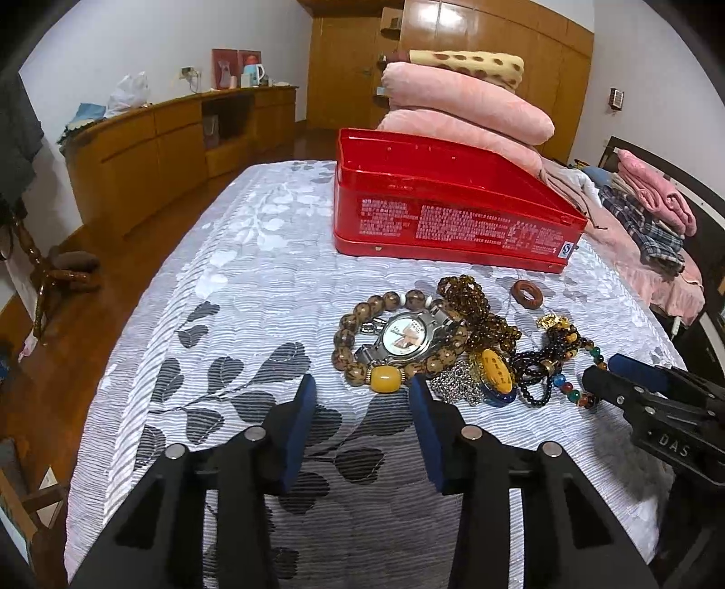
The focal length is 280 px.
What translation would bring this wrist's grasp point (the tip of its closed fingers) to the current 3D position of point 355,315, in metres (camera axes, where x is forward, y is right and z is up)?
(0.026, -0.004, 0.031)

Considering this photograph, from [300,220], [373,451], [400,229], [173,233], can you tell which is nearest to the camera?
[373,451]

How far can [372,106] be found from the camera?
2.942m

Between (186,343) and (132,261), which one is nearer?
(186,343)

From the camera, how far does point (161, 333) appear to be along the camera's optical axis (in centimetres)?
13.9

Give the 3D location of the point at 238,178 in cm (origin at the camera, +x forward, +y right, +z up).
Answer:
(33.7, -17.7, 18.5)

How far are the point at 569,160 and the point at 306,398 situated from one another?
383.4cm

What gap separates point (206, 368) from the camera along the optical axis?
0.129 m

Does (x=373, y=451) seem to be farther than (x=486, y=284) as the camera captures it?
No

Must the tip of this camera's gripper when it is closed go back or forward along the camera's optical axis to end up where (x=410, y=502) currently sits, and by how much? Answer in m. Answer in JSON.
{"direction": "back", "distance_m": 0.036}

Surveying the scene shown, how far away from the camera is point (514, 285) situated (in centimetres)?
20.3

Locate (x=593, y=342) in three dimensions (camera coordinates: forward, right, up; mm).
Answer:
(166, 186, -27)

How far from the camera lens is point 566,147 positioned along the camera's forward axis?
7.423 ft

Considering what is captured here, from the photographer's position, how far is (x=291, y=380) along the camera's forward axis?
0.436ft

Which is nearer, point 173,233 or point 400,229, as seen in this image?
point 400,229

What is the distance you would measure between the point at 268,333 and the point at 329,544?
0.373ft

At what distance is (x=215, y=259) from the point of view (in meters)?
0.195

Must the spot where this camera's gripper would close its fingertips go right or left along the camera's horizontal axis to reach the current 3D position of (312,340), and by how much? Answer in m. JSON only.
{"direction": "left", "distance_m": 0.028}

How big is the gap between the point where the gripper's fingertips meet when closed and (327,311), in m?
0.055

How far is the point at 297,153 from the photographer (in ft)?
6.935

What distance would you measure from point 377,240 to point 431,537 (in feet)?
0.628

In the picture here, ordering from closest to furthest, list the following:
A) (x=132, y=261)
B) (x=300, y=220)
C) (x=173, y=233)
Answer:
(x=300, y=220) → (x=132, y=261) → (x=173, y=233)

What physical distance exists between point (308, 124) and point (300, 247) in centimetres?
403.3

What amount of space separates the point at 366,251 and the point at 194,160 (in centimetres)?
171.5

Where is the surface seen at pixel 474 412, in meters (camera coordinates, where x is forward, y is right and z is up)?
(0.128, 0.058, -0.054)

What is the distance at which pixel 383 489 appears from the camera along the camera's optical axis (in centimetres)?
9.8

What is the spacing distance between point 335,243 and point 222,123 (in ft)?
7.105
